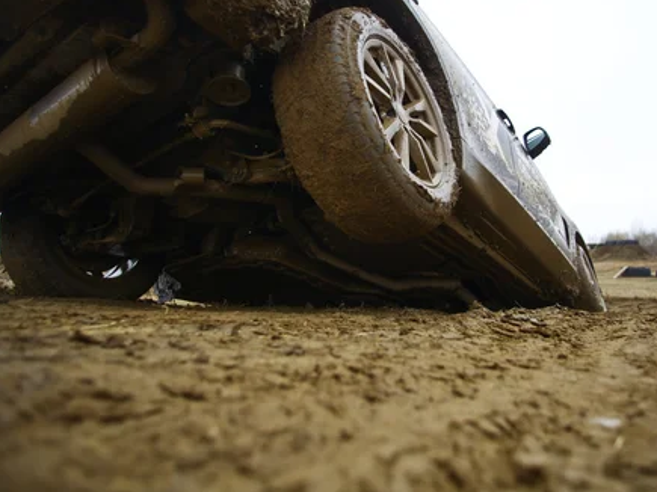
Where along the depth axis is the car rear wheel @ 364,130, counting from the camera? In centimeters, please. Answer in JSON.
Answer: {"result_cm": 141.2}
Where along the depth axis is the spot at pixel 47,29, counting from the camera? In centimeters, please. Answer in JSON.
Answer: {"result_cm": 134.5}
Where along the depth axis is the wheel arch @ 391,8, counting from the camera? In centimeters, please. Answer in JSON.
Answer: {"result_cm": 181.1}
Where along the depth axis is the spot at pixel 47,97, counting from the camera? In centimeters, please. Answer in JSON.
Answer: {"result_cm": 144.7}
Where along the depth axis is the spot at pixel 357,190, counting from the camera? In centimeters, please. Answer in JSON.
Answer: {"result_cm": 144.6}
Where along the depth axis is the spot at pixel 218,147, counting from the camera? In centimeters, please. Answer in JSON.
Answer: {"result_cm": 165.1}
